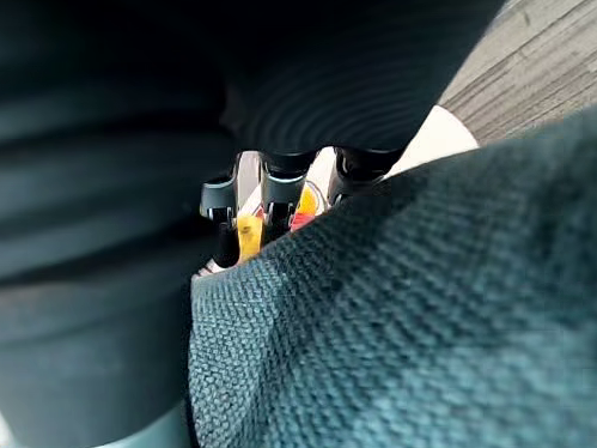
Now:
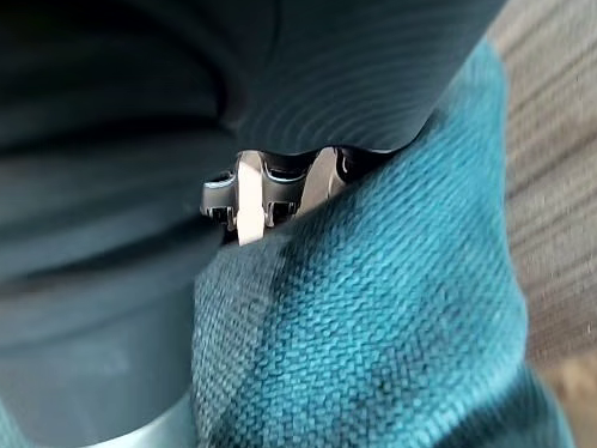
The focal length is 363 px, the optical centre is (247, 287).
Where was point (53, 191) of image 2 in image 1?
on the gripper
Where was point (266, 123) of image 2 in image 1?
on the gripper
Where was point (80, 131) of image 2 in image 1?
on the gripper
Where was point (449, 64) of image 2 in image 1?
on the gripper
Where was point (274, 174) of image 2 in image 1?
on the gripper
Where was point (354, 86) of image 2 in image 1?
on the gripper
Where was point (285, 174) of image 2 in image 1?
on the gripper
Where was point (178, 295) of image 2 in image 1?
on the gripper
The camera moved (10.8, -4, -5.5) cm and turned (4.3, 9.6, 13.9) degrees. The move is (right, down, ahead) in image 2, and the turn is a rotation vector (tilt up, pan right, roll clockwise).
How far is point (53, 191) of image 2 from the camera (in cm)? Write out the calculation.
In image 1: it moves with the camera, so can't triangulate
Depth by eye ≈ 4.6 cm
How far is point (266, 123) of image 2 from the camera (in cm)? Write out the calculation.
In image 1: it moves with the camera, so can't triangulate
Depth by eye ≈ 7.2 cm
